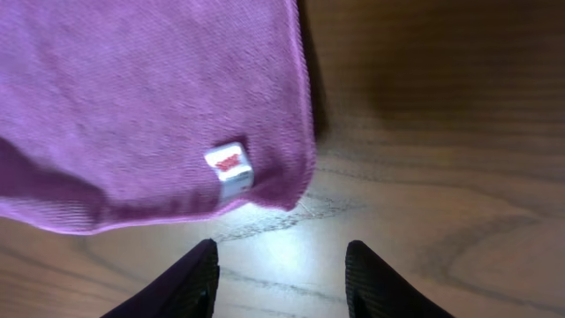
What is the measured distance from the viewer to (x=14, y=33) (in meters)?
0.166

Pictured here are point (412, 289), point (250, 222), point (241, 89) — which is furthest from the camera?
point (250, 222)

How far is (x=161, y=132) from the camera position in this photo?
166 millimetres

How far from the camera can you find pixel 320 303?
0.567 feet

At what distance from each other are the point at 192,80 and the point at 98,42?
5.9cm

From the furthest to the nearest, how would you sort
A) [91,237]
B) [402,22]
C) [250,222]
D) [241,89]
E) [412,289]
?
[91,237]
[250,222]
[241,89]
[402,22]
[412,289]

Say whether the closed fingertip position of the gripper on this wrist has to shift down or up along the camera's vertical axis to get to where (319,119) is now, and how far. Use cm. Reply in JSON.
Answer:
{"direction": "up", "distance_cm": 5.4}

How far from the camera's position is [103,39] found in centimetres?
15.6

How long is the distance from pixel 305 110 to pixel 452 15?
76 millimetres

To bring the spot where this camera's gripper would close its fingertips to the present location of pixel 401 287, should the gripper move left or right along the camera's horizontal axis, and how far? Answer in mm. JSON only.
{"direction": "right", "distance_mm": 27}

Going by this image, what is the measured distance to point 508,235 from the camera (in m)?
0.141

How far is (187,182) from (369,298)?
5.00 inches

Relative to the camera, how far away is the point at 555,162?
129 mm

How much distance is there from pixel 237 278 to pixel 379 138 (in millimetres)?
122

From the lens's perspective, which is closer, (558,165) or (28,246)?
(558,165)

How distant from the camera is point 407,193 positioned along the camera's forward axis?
146 millimetres

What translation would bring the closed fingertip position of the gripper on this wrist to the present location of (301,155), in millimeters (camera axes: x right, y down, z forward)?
(12, -36, 56)

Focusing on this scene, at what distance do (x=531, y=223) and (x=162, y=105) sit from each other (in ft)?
0.653

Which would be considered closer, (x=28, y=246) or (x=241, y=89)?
(x=241, y=89)

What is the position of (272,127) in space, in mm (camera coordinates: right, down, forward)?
(-4, -16, 151)

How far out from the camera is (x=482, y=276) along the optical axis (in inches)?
5.85

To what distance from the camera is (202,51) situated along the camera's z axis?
14.9 cm

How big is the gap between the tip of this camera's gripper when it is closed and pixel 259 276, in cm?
9.3

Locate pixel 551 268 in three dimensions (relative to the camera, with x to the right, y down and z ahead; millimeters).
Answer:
(134, 55, 141)

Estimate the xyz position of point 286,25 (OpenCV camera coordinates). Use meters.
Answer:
(0.003, -0.064, 0.137)

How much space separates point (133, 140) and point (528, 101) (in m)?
0.204

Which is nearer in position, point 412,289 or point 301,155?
point 412,289
